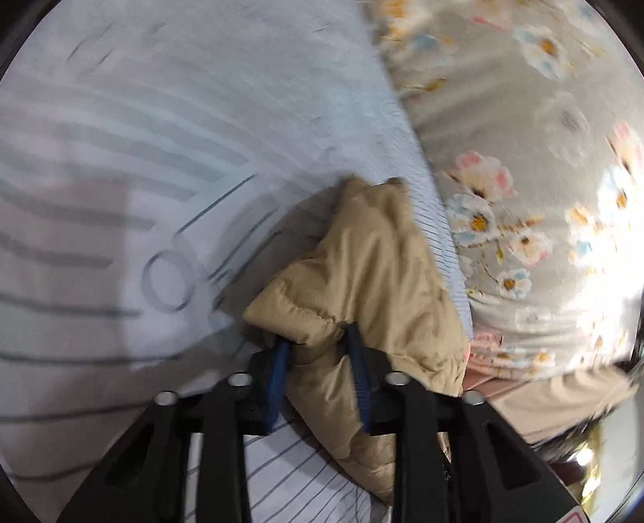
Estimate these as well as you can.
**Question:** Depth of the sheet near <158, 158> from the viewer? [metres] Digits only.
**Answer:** 0.089

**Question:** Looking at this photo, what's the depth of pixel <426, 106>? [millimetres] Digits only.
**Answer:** 579

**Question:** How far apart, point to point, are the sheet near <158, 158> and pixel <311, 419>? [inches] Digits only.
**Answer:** 6.1

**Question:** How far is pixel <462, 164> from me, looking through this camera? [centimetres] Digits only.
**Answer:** 63.1

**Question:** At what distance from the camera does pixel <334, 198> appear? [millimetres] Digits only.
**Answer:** 226

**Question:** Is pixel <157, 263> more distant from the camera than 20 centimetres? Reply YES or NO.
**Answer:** NO.

